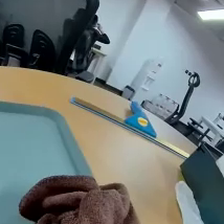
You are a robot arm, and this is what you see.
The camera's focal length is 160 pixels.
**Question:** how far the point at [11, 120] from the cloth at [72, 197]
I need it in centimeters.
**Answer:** ~16 centimeters.

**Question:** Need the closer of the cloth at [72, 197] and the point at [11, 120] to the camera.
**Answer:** The cloth at [72, 197].

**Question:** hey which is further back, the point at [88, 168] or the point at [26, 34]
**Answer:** The point at [26, 34].

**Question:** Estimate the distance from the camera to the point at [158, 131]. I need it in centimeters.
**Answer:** ~47 centimeters.

